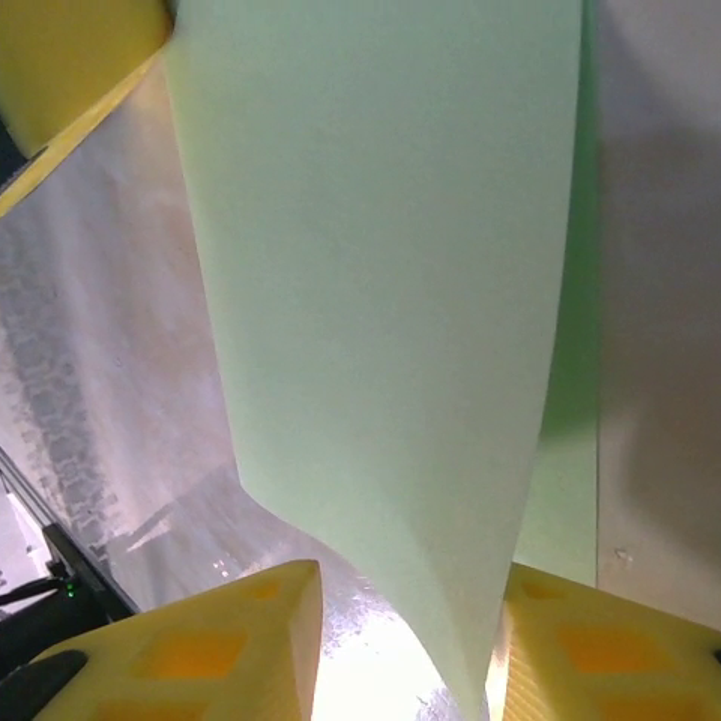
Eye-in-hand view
(1) Follow the gripper's pointing line: does it get within 1 inch of the paper located at <376, 149>?
Solution: No.
(2) Along the direction of approach, how far does the paper located at <376, 149> lie ahead of the tips in inches? Round it.
Solution: About 1 inch.
